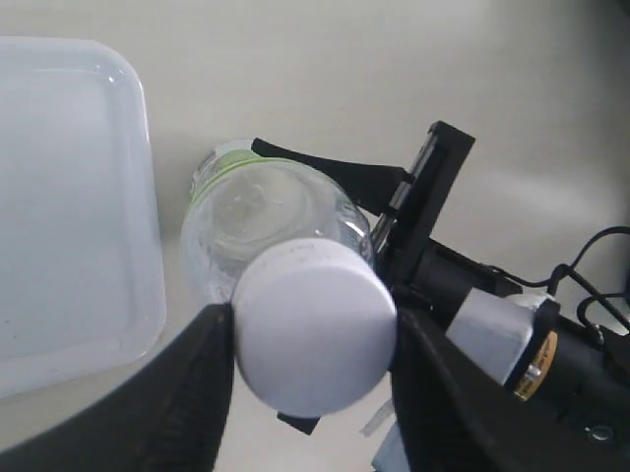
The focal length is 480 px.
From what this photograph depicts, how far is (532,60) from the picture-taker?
448 millimetres

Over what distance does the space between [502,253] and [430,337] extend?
0.411 meters

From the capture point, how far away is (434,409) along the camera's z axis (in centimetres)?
8.6

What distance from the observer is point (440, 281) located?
0.208 metres

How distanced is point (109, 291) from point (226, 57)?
0.536 feet

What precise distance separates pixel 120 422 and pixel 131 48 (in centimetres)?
26.0

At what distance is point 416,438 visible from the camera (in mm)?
67

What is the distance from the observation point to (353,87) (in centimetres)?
36.0

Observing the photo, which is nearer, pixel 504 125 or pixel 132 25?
pixel 132 25

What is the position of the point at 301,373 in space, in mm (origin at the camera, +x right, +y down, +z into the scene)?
(-2, 28, 85)

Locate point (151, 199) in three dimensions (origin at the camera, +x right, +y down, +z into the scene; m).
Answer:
(-0.100, -0.009, 0.300)

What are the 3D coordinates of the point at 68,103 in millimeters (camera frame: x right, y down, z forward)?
(-136, -61, 271)

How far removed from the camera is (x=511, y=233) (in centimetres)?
47.6

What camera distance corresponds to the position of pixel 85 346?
29.7 centimetres

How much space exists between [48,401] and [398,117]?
30.9 cm

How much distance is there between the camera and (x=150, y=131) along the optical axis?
0.295 metres

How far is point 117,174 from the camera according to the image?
0.948ft

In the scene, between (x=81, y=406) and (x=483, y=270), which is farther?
(x=81, y=406)

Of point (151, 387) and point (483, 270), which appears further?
point (483, 270)

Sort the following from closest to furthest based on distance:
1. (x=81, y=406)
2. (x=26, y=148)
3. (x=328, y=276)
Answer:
(x=328, y=276), (x=26, y=148), (x=81, y=406)

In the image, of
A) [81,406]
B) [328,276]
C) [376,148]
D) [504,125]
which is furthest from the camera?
[504,125]

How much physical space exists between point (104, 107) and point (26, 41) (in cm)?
4.9
